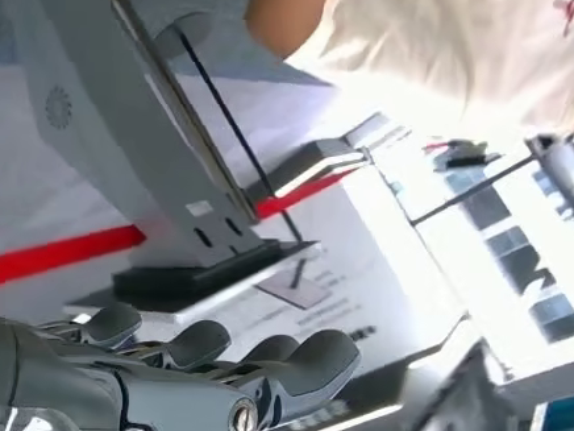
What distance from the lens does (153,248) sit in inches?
42.87

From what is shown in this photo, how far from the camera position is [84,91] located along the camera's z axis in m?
1.101

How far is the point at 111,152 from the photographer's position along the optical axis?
3.594 feet

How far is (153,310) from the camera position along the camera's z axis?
91.7cm

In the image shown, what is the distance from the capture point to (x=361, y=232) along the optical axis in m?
5.196

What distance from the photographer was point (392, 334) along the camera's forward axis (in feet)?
16.555
